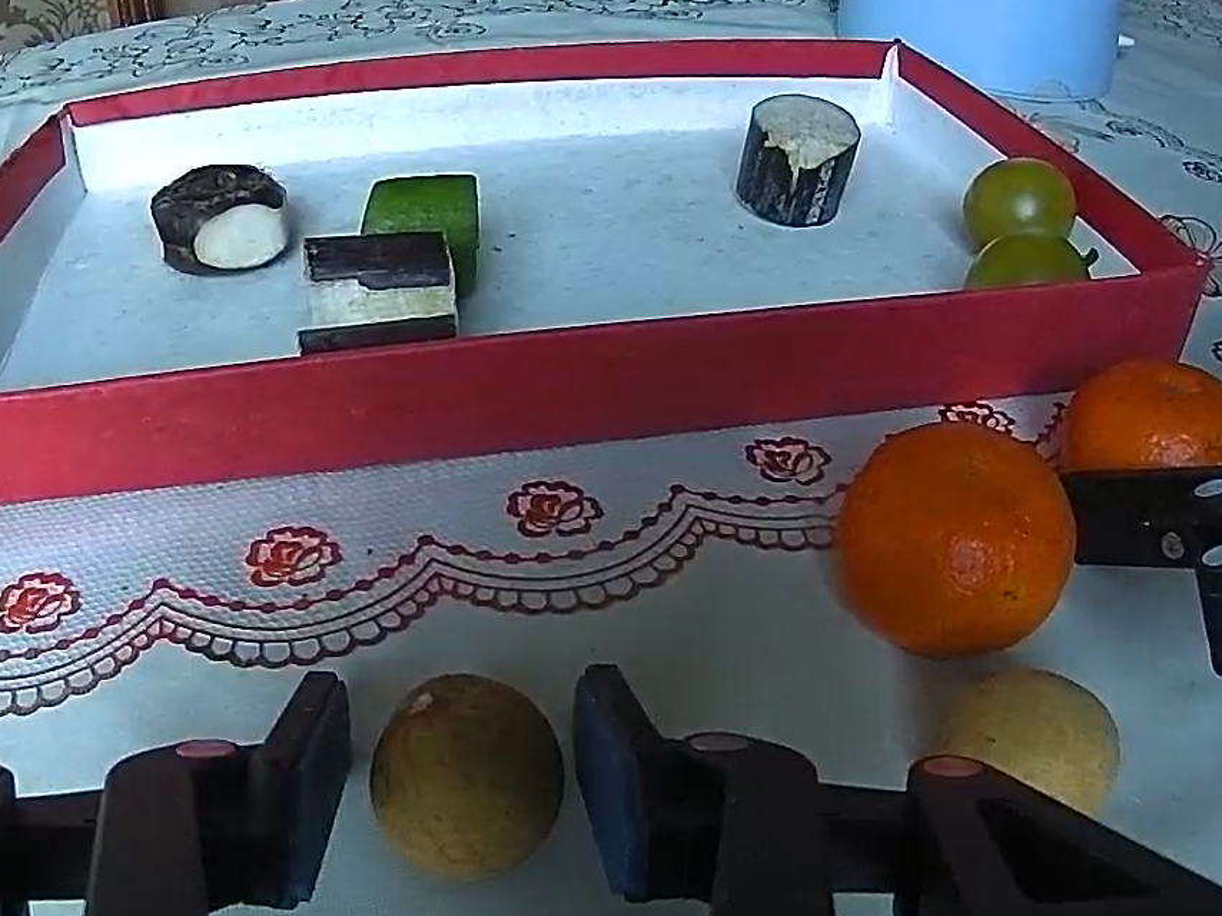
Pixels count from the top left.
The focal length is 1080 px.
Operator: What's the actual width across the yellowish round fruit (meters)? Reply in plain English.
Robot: Roughly 0.027 meters.
